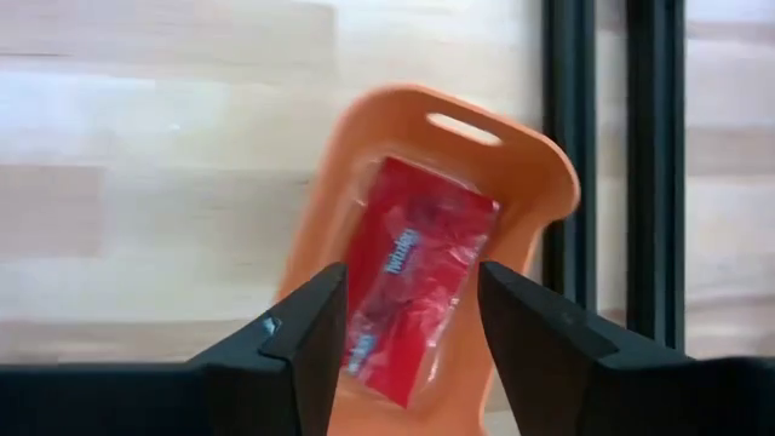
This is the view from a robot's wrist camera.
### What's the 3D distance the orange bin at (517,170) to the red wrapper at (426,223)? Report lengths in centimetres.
4.8

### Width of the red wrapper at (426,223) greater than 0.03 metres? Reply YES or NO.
YES

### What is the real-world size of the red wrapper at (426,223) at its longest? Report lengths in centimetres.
10.1

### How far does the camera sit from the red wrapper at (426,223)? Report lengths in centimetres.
19.0

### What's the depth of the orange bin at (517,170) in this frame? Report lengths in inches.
7.1

